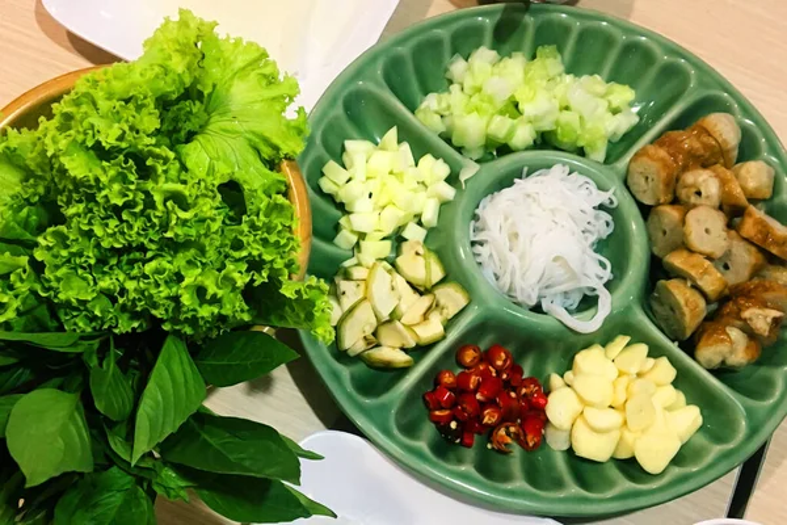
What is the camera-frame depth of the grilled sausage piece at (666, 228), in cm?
71.6
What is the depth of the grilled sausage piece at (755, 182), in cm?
71.3
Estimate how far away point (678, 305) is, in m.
0.700
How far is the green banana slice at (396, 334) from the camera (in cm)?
68.8
